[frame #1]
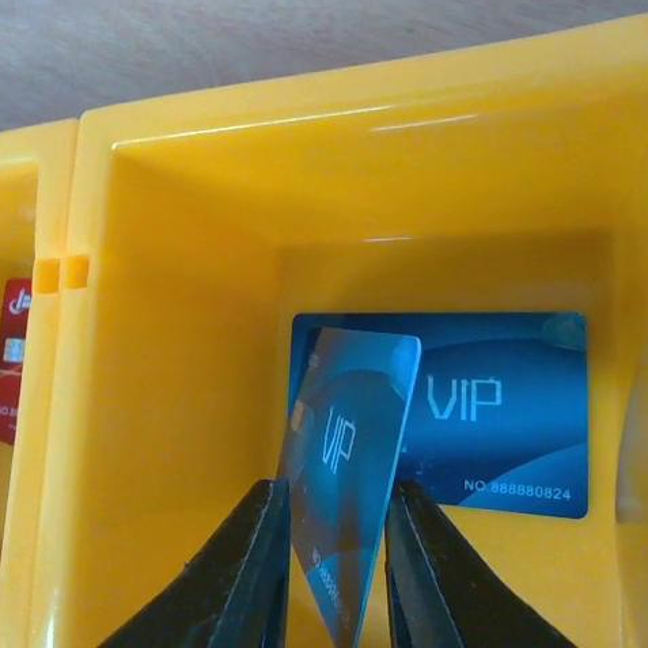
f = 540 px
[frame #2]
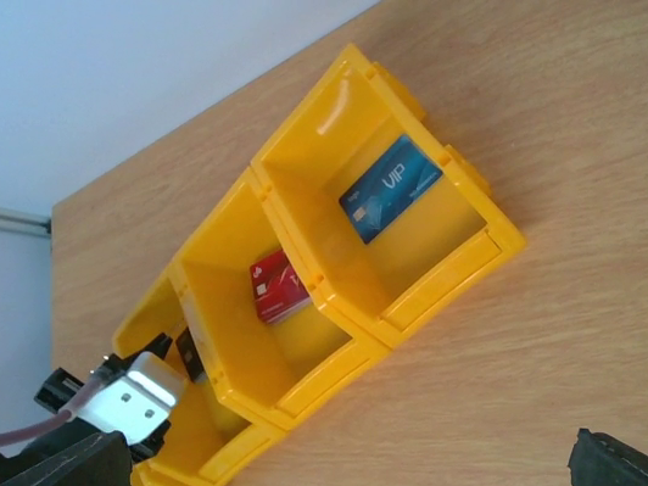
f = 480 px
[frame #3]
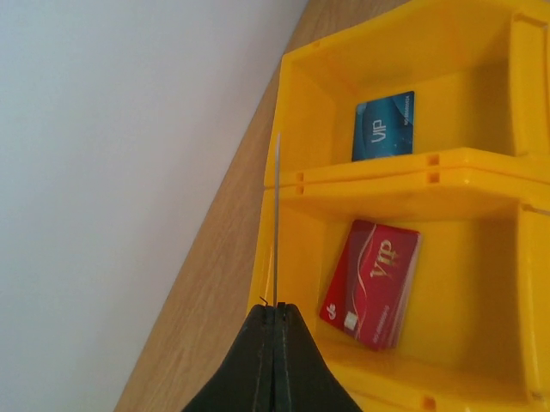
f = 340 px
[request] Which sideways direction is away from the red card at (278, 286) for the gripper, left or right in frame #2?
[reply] right
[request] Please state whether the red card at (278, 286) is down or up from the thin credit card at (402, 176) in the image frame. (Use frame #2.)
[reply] down
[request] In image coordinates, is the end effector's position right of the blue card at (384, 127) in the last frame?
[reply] No
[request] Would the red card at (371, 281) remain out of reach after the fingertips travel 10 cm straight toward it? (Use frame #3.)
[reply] Yes
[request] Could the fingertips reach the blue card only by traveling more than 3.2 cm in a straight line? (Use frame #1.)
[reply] No
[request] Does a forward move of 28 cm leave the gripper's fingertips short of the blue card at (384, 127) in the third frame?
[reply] No
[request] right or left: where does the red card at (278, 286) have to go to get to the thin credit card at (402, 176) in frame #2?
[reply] right
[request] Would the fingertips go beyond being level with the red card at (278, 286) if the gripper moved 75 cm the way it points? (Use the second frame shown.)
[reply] Yes
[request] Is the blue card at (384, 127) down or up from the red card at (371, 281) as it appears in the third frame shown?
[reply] up
